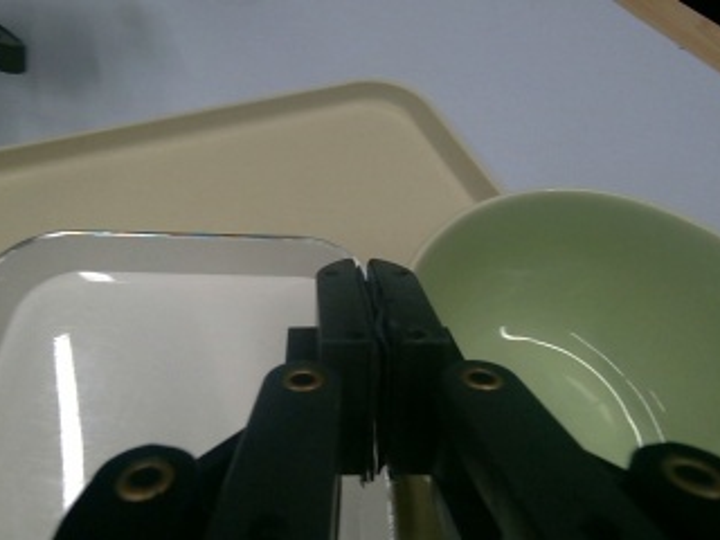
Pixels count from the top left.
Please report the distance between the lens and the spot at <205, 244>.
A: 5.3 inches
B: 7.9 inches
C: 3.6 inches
B
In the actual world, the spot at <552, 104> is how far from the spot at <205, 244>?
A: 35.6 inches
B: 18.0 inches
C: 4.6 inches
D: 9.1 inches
D
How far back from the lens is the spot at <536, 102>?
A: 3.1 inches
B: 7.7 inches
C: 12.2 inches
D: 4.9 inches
C
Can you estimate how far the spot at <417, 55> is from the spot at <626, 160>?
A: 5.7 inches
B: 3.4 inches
A
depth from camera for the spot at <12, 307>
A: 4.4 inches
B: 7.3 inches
B
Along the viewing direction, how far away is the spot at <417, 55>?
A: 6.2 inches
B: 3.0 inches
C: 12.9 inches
C
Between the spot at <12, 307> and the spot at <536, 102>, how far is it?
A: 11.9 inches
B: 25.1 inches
A
